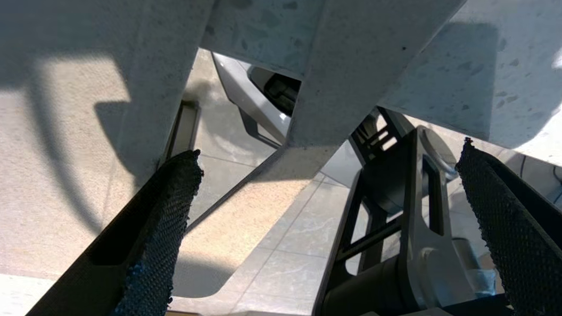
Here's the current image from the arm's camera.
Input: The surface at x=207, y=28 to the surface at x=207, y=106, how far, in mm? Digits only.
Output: 1182
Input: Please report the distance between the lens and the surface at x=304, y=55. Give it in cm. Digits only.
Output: 9.3
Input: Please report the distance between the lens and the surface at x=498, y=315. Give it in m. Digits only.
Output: 0.226
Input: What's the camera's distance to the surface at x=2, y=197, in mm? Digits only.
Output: 124
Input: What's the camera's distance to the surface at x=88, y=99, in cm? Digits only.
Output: 9.7
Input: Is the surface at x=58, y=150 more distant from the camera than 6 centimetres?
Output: Yes.
